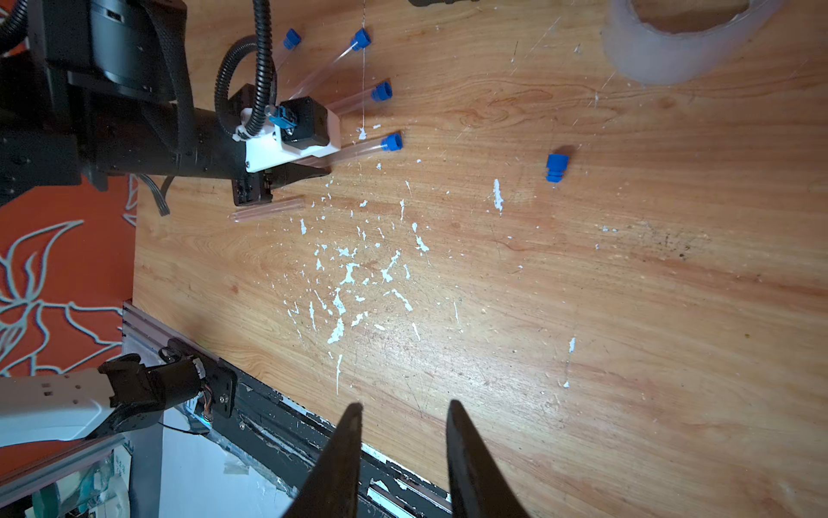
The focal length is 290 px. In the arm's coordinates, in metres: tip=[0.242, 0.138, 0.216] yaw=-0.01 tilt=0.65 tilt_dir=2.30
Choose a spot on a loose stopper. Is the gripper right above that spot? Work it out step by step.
Loose stopper: at (555, 167)
Where the gripper would land: (505, 309)
Gap right in the image ≈ 0.043 m
Gap up in the image ≈ 0.117 m
Image right, in the arm's axes = (cos(yaw), sin(yaw)) = (cos(-0.01), sin(-0.01)) = (1.000, -0.010)
Image up, in the arm's axes = (-sin(yaw), cos(yaw)) = (0.010, 1.000)
Move = gap right · image right + gap up · image up = 0.043 · (1.000, -0.010) + 0.117 · (0.010, 1.000) = (0.044, 0.117) m
Target = tip + move = (0.242, 0.138) + (0.044, 0.117) = (0.286, 0.255) m
Distance to move = √(0.044² + 0.117²) = 0.125 m
Lined up (within 0.02 m)? 0.125 ≥ 0.02, so no
